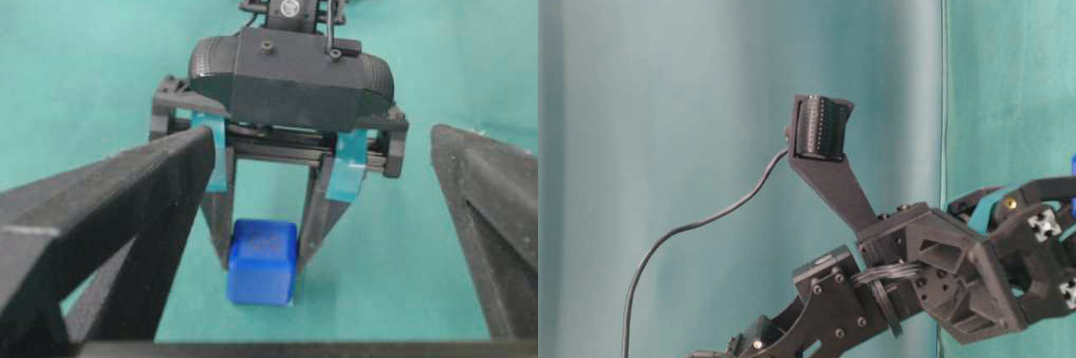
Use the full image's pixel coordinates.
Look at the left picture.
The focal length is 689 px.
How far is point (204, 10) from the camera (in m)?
0.675
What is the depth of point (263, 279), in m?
0.421
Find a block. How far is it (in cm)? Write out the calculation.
Pixel: (263, 262)
Opposite edges: (261, 304), (264, 219)
Apparent size = √((264 − 261)² + (304 − 219)²) = 85 px
Real size ≈ 5.5 cm
Depth = focal length × real size / apparent size = 689 × 5.5 / 85 = 44.6 cm
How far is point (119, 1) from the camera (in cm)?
66.7
